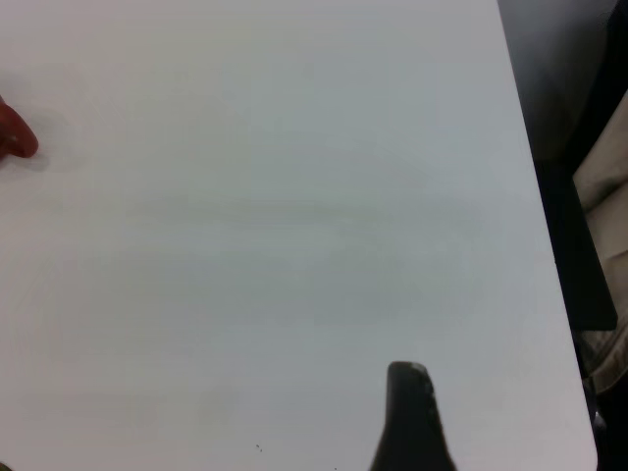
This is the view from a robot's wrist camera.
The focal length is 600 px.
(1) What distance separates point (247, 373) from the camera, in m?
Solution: 0.473 meters
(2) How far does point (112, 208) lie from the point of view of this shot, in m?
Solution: 0.542 meters
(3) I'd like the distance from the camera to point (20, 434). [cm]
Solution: 44.5 centimeters
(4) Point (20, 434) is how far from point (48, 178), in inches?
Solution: 9.1 inches
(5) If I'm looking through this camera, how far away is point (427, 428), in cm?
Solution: 9.9 centimeters
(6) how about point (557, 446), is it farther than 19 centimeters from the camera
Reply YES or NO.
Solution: YES
